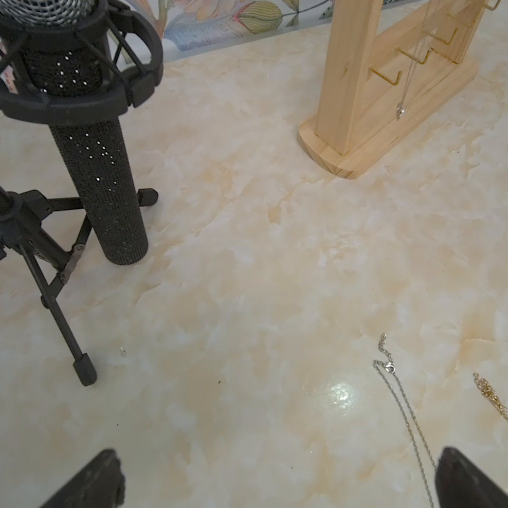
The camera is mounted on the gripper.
gripper lateral delta to the tripod near (3, 208) ... left by 18 centimetres
fingertip-to-stand near (348, 69) lateral offset ... right by 6 centimetres
Camera frame vertical offset sign from the gripper axis for the tripod near (3, 208) ... up
the tripod near (3, 208) offset from the gripper tips along pointing direction ... 15 centimetres
